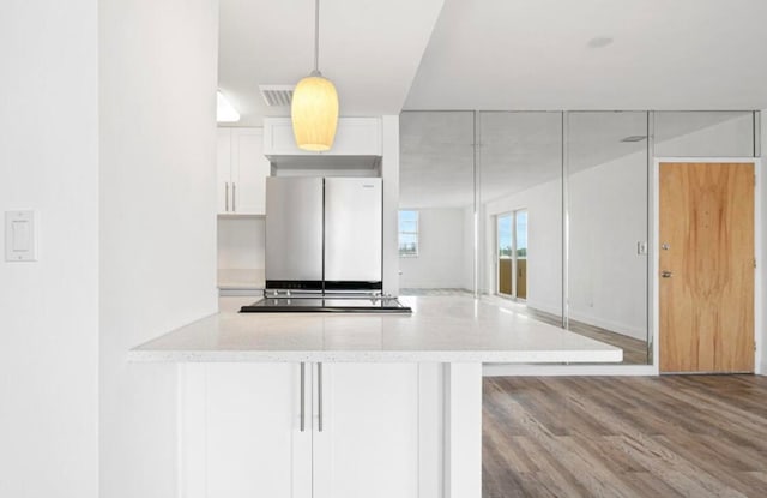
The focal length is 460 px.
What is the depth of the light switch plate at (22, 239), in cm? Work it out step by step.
Edge pixels: (19, 210), (20, 262)
True size ≈ 11.7 cm
Apparent size = √((20 − 19)² + (262 − 210)²) = 52 px
Distance = focal length × true size ÷ apparent size = 460 × 11.7 ÷ 52 = 103.5 cm
